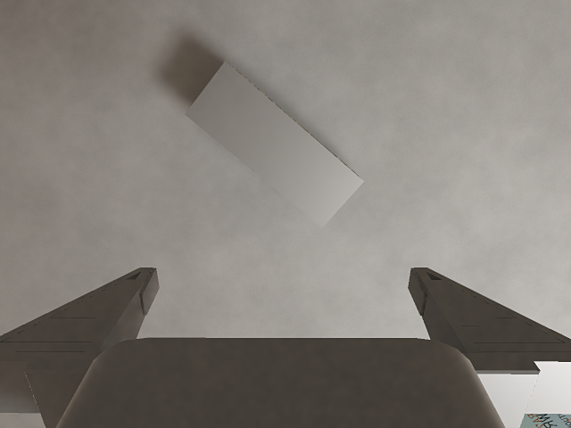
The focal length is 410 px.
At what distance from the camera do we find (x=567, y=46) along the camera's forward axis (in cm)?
30.9

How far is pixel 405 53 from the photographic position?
312mm

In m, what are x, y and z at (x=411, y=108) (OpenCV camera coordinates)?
(0.099, -0.083, 0.321)

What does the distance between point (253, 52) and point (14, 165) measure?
21.5 cm

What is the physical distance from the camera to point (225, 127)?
27.5 centimetres

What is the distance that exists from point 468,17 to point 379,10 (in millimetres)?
66

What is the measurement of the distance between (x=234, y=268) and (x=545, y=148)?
10.72 inches

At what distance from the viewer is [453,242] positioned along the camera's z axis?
1.142 feet

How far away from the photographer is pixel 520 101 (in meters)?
0.319

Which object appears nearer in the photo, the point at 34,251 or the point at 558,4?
the point at 558,4

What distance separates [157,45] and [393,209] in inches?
8.93

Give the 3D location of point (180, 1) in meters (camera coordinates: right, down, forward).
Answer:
(-0.078, -0.158, 0.304)

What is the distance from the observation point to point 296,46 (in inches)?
12.26

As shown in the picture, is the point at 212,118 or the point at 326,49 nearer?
the point at 212,118

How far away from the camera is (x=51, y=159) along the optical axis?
335 millimetres

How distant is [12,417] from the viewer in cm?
39.7

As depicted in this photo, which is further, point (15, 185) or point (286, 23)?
point (15, 185)
